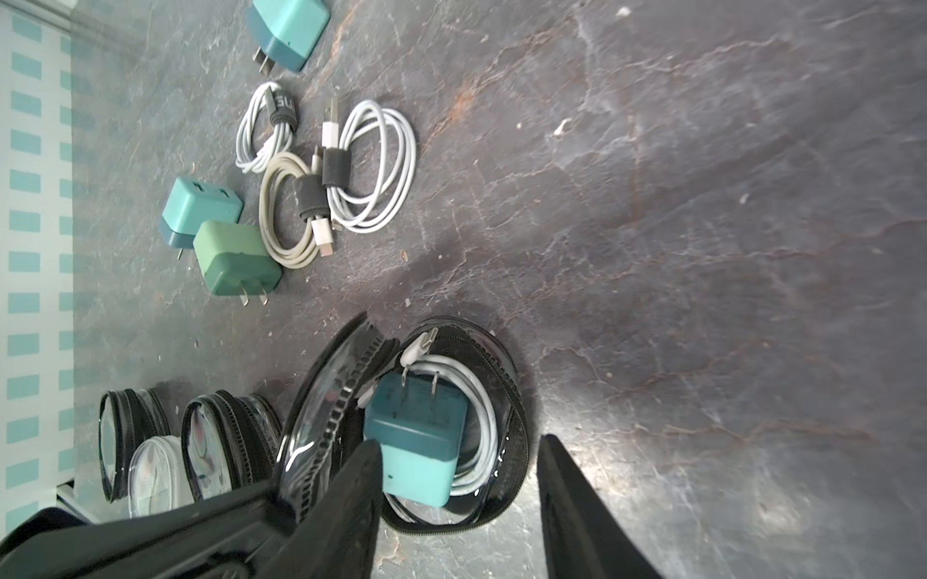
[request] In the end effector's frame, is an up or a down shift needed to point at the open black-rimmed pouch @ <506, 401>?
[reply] down
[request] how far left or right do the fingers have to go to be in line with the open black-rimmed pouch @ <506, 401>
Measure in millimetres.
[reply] 22 millimeters to the right
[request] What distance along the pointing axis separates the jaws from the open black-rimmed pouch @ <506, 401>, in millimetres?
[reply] 48 millimeters
